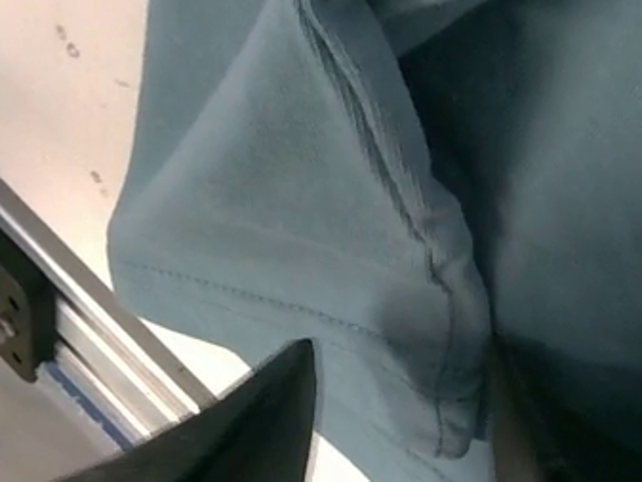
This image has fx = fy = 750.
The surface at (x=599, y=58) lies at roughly 0.10 m from the camera.
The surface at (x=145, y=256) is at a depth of 0.19 m.
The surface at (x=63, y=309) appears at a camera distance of 0.29 m.
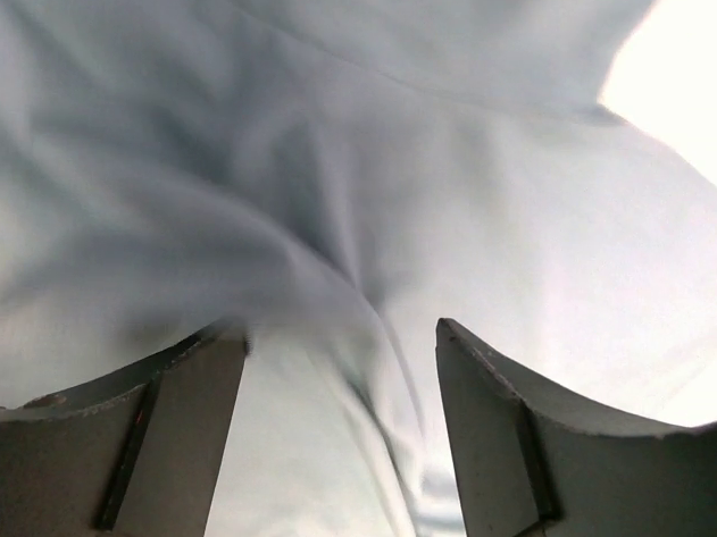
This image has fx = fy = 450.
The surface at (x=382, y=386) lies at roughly 0.24 m from the camera.
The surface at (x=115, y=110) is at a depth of 0.13 m.
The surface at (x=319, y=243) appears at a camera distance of 0.18 m.
